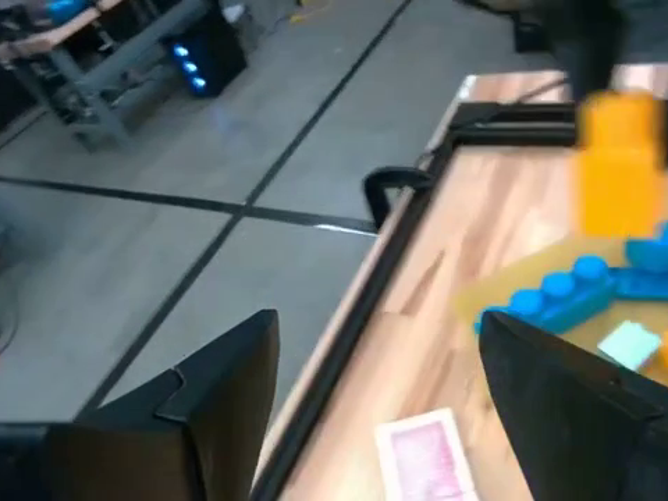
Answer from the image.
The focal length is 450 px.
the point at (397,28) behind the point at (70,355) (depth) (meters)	1.16
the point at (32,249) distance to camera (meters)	2.77
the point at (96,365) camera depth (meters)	1.90
